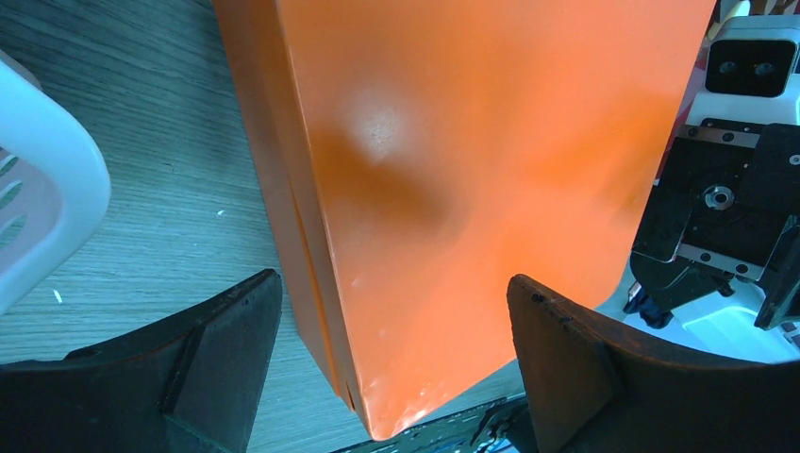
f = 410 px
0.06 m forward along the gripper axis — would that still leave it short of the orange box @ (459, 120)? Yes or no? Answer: no
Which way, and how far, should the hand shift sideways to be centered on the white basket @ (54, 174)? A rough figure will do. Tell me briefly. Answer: About 0.06 m to the left, I think.
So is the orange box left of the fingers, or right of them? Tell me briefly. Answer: The answer is right.
